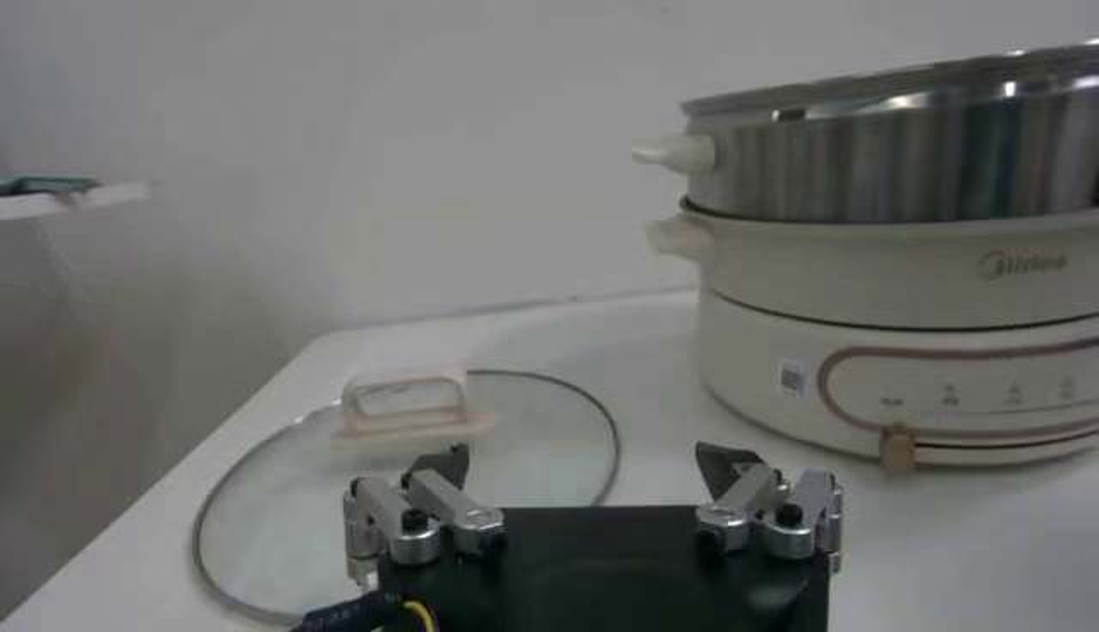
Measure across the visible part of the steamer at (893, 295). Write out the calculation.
Real span ~ 20.4 cm
Edge pixels: (864, 75), (915, 462)
Apparent span = sqrt((915 - 864)**2 + (462 - 75)**2) = 390 px
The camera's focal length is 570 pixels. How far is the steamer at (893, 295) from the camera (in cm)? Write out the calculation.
Depth = focal length * real span / apparent span = 570 * 20.4 / 390 = 29.8 cm
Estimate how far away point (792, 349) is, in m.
0.339
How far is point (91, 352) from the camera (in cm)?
75.4
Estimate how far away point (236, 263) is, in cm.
71.6
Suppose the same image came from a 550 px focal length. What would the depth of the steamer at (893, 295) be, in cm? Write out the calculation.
Depth = focal length * real span / apparent span = 550 * 20.4 / 390 = 28.8 cm
